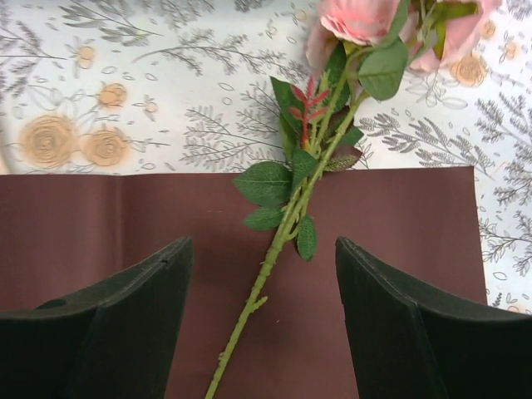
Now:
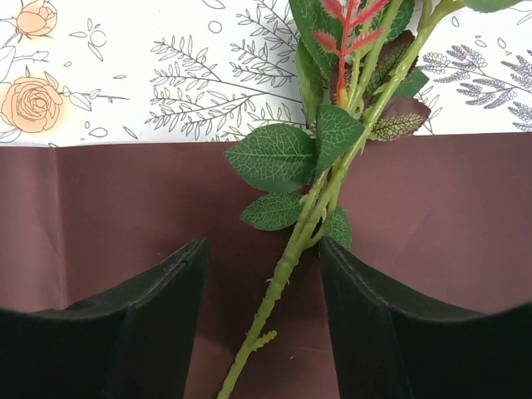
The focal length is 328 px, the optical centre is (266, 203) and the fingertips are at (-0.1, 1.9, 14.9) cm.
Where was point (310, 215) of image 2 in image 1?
[288, 218]
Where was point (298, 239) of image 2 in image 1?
[281, 235]
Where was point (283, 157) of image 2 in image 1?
[270, 182]
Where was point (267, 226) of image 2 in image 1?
[261, 228]
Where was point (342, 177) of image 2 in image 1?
[309, 194]
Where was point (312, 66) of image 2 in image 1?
[288, 126]
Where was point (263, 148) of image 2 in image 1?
[257, 177]
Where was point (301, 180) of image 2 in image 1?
[282, 198]
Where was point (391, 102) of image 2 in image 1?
[337, 148]
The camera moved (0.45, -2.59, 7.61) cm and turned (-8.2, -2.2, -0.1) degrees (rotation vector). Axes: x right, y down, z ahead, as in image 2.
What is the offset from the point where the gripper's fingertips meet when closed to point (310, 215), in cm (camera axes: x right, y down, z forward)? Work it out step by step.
Match in image 1: (288, 218)
Lens distortion: small
Without the rotation = (288, 218) rotated by (8.2, 2.2, 0.1) degrees = (301, 171)
Parallax in y = 171 - 215 = -44 px
Pixels from centre = 171 - 203 = -32 px
Depth = (focal length × move down - pixels from centre × move ahead) / parallax = (328 × (-2.59) - (-32) × 7.61) / (-44) = (-849.52 - (-243.52)) / (-44) = -606 / (-44) = 13.8 cm
Right of the camera = (x - centre x) × depth / focal length = (310 - 266) × 13.8 / 328 = 1.9 cm
Down from the camera = (y - centre y) × depth / focal length = (215 - 203) × 13.8 / 328 = 0.5 cm
From the fingertips = (right, down, depth) - fingertips = (1.9, 0.5, 13.8) - (-0.1, 1.9, 14.9) = (2.0, -1.4, -1.1) cm
If I closed now, would that point be between the fingertips? maybe
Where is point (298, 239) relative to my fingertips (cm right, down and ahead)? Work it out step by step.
Match in image 1: (281, 235)
Lens distortion: small
Without the rotation = (281, 235) rotated by (8.2, 2.2, 0.1) degrees = (294, 188)
Parallax in y = 188 - 239 = -51 px
Pixels from centre = 188 - 203 = -15 px
Depth = (focal length × move down - pixels from centre × move ahead) / parallax = (328 × (-2.59) - (-15) × 7.61) / (-51) = (-849.52 - (-114.15)) / (-51) = -735.37 / (-51) = 14.4 cm
Right of the camera = (x - centre x) × depth / focal length = (298 - 266) × 14.4 / 328 = 1.4 cm
Down from the camera = (y - centre y) × depth / focal length = (239 - 203) × 14.4 / 328 = 1.6 cm
From the fingertips = (right, down, depth) - fingertips = (1.4, 1.6, 14.4) - (-0.1, 1.9, 14.9) = (1.5, -0.3, -0.5) cm
If I closed now, would that point be between the fingertips? yes
